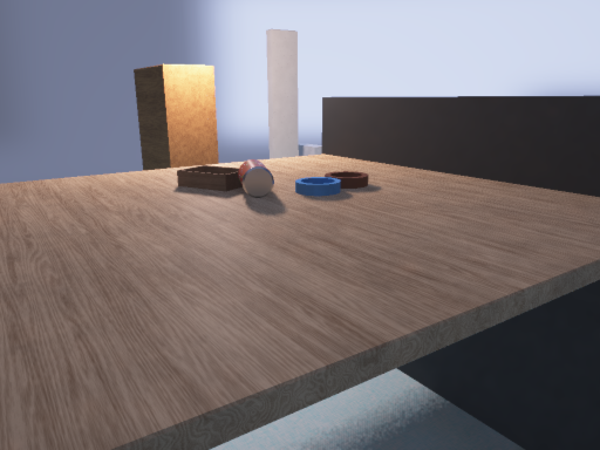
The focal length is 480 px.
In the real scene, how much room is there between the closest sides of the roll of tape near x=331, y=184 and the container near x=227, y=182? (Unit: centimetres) ~13 centimeters
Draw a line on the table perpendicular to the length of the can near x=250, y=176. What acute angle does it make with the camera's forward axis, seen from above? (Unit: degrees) ~79°
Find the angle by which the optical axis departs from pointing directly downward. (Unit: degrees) ~75°
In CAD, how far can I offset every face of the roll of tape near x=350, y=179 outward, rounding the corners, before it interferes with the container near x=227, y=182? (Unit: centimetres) ~18 centimeters
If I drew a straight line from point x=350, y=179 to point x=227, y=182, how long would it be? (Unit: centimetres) ~28 centimeters
